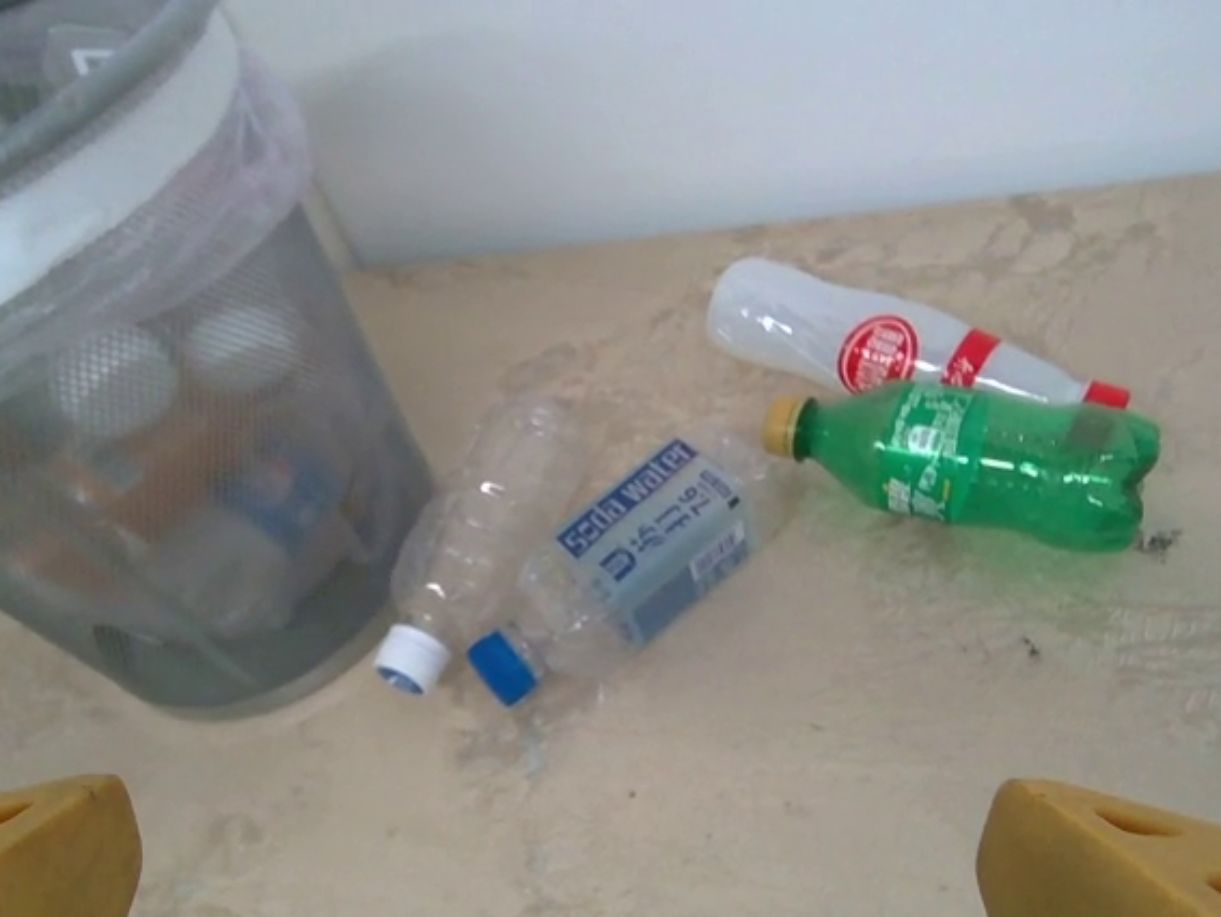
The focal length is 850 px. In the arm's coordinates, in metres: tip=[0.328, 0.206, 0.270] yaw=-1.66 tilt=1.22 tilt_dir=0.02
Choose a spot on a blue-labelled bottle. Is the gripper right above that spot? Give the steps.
Blue-labelled bottle: pixel (641, 555)
Spot straight below the gripper: below the picture
Error right in the picture ≈ -0.022 m
Error up in the picture ≈ 0.197 m
Picture right, in the arm's axes = (cos(yaw), sin(yaw)) = (cos(-1.66), sin(-1.66)) = (-0.089, -0.996)
Picture up, in the arm's axes = (-sin(yaw), cos(yaw)) = (0.996, -0.089)
Move = error right × picture right + error up × picture up = -0.022 × (-0.089, -0.996) + 0.197 × (0.996, -0.089) = (0.198, 0.004) m
New position = tip + move = (0.328, 0.206) + (0.198, 0.004) = (0.526, 0.210) m
Length of the move = √(0.198² + 0.004²) = 0.198 m
Lined up (within 0.02 m)? 0.198 ≥ 0.02, so no
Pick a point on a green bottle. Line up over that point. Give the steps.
Green bottle: pixel (967, 460)
Spot straight below the gripper: below the picture
Error right in the picture ≈ 0.118 m
Error up in the picture ≈ 0.217 m
Picture right, in the arm's axes = (cos(yaw), sin(yaw)) = (cos(-1.66), sin(-1.66)) = (-0.089, -0.996)
Picture up, in the arm's axes = (-sin(yaw), cos(yaw)) = (0.996, -0.089)
Move = error right × picture right + error up × picture up = 0.118 × (-0.089, -0.996) + 0.217 × (0.996, -0.089) = (0.206, -0.137) m
New position = tip + move = (0.328, 0.206) + (0.206, -0.137) = (0.534, 0.069) m
Length of the move = √(0.206² + (-0.137)²) = 0.247 m
Already lined up (within 0.02 m)? 0.247 ≥ 0.02, so no
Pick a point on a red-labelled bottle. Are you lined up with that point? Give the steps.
Red-labelled bottle: pixel (879, 344)
Spot straight below the gripper: below the picture
Error right in the picture ≈ 0.104 m
Error up in the picture ≈ 0.306 m
Picture right, in the arm's axes = (cos(yaw), sin(yaw)) = (cos(-1.66), sin(-1.66)) = (-0.089, -0.996)
Picture up, in the arm's axes = (-sin(yaw), cos(yaw)) = (0.996, -0.089)
Move = error right × picture right + error up × picture up = 0.104 × (-0.089, -0.996) + 0.306 × (0.996, -0.089) = (0.296, -0.131) m
New position = tip + move = (0.328, 0.206) + (0.296, -0.131) = (0.624, 0.075) m
Length of the move = √(0.296² + (-0.131)²) = 0.324 m
Lined up (within 0.02 m)? 0.324 ≥ 0.02, so no
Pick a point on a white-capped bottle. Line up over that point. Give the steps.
White-capped bottle: pixel (484, 518)
Spot straight below the gripper: below the picture
Error right in the picture ≈ -0.098 m
Error up in the picture ≈ 0.237 m
Picture right, in the arm's axes = (cos(yaw), sin(yaw)) = (cos(-1.66), sin(-1.66)) = (-0.089, -0.996)
Picture up, in the arm's axes = (-sin(yaw), cos(yaw)) = (0.996, -0.089)
Move = error right × picture right + error up × picture up = -0.098 × (-0.089, -0.996) + 0.237 × (0.996, -0.089) = (0.245, 0.077) m
New position = tip + move = (0.328, 0.206) + (0.245, 0.077) = (0.573, 0.283) m
Length of the move = √(0.245² + 0.077²) = 0.257 m
Already lined up (within 0.02 m)? 0.257 ≥ 0.02, so no
